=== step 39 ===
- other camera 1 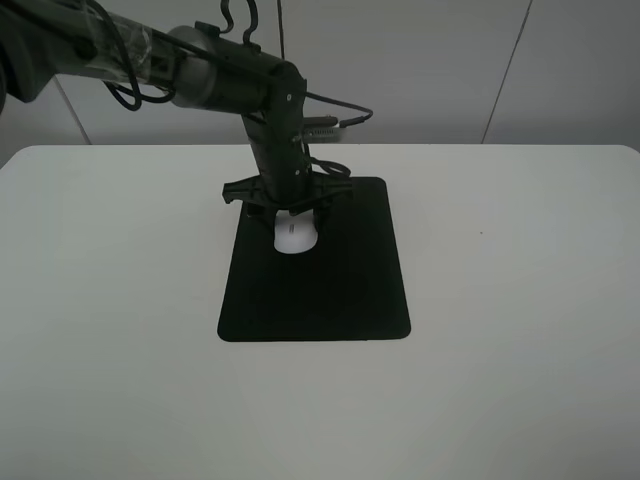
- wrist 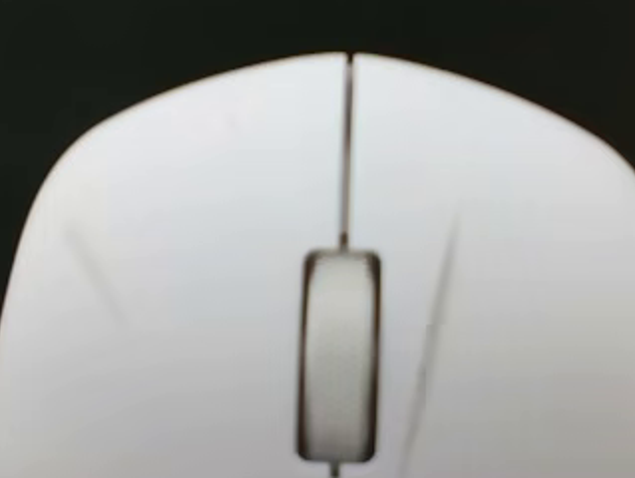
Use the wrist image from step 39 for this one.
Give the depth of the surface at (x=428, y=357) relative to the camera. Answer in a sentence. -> The camera is separated from the surface at (x=428, y=357) by 9.2 cm.
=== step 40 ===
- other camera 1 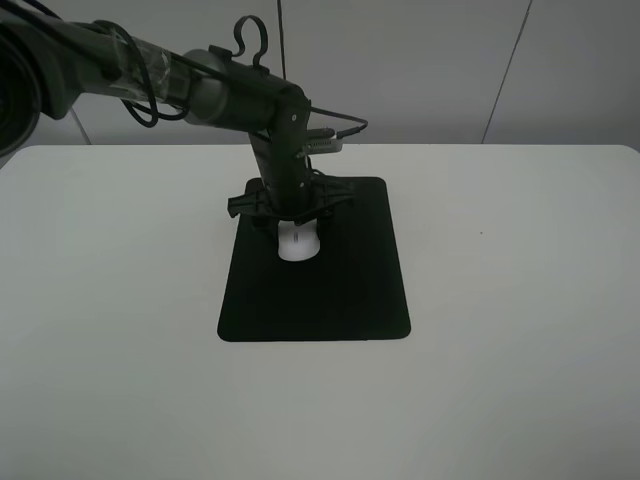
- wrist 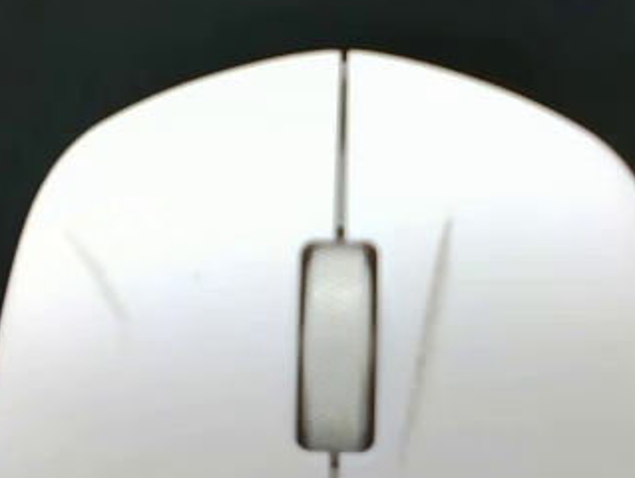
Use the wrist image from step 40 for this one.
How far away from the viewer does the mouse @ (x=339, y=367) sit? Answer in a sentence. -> The range from the camera to the mouse @ (x=339, y=367) is 9.3 cm.
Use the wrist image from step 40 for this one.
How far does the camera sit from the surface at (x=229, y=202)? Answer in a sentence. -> The distance from the camera to the surface at (x=229, y=202) is 9.4 cm.
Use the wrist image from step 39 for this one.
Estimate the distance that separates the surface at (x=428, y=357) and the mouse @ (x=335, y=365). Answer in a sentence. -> The direct distance between the surface at (x=428, y=357) and the mouse @ (x=335, y=365) works out to 0.7 cm.
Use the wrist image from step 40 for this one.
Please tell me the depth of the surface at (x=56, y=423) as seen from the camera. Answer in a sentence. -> Along the camera's viewing axis, the surface at (x=56, y=423) is 9.4 cm out.
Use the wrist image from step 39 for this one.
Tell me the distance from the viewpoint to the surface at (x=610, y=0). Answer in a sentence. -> From where the picture was taken, the surface at (x=610, y=0) is about 12.8 cm away.
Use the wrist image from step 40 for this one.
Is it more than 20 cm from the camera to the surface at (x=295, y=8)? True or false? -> False
